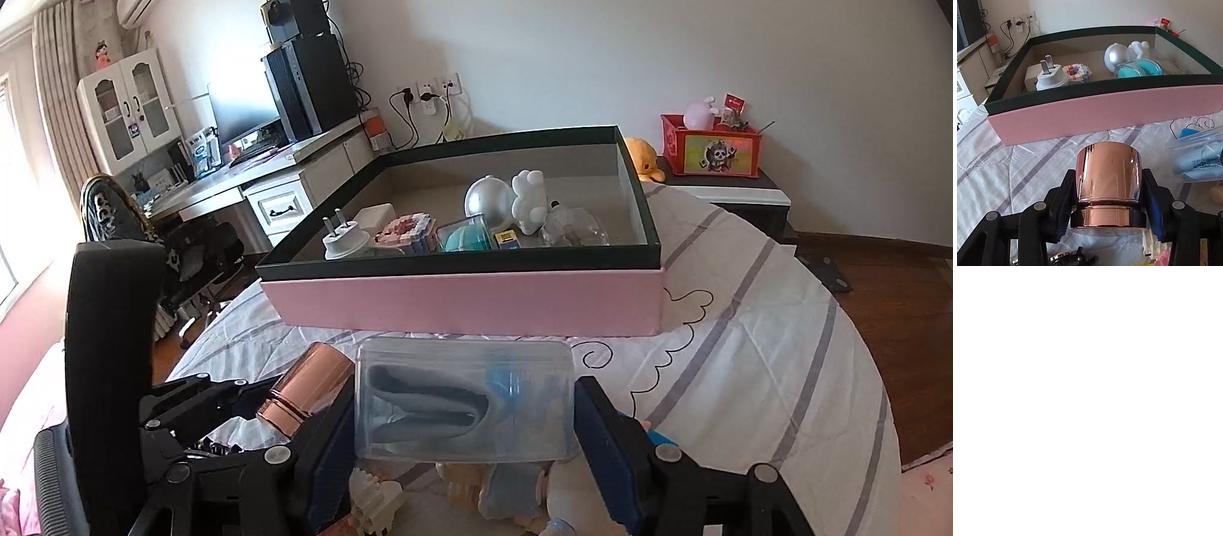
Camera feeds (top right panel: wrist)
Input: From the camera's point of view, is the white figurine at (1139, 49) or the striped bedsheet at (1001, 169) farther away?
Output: white figurine
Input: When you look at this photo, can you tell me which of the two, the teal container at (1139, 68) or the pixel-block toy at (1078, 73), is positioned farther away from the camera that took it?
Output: pixel-block toy
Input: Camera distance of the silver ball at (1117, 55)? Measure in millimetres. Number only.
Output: 224
